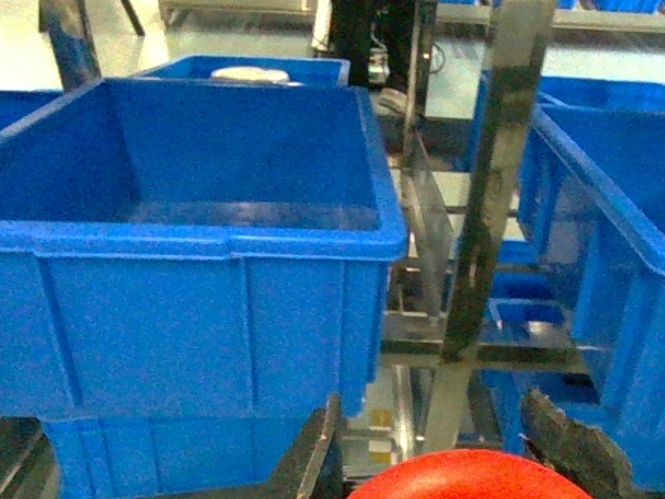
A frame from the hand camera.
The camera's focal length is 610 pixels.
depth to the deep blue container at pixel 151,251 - 38.9 cm
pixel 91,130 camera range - 77.0 cm
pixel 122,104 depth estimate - 82.9 cm
